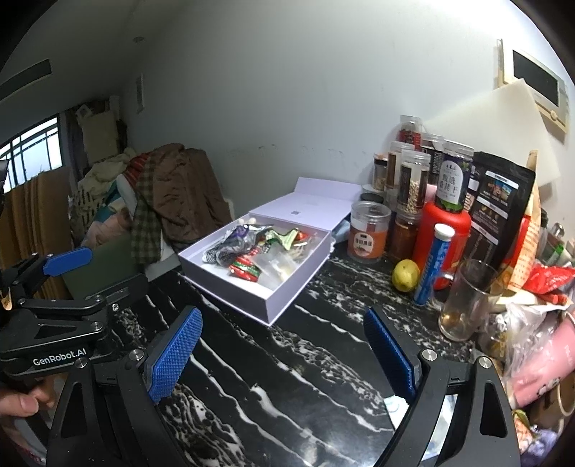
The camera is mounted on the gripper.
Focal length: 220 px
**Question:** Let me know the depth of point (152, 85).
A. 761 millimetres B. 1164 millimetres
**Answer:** B

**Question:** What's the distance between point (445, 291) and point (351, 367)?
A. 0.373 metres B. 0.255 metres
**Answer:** B

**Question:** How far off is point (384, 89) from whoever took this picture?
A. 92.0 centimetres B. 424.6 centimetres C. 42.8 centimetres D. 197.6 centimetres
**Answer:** C

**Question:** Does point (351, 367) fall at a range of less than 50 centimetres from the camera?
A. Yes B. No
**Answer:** A

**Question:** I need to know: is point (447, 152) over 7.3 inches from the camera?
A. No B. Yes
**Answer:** B

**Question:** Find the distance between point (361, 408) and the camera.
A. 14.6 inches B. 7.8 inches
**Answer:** B

